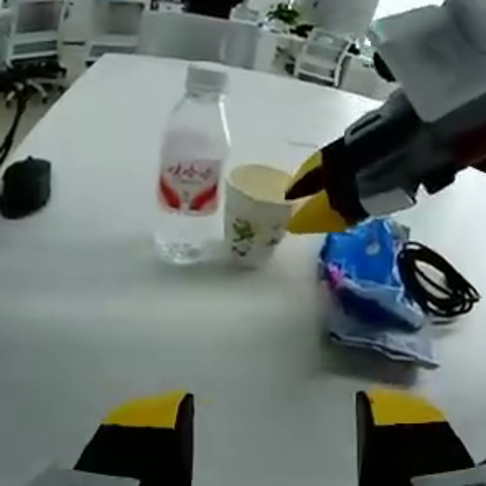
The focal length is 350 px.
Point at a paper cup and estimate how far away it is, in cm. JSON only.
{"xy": [254, 216], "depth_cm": 28.8}
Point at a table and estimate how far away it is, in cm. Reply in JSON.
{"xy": [68, 328], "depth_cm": 22.2}
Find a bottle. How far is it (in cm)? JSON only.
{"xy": [191, 168], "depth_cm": 24.5}
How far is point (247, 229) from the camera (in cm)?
29.8
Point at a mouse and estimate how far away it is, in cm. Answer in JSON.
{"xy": [27, 186], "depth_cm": 29.1}
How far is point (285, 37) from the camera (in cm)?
302.7
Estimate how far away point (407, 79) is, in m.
0.160
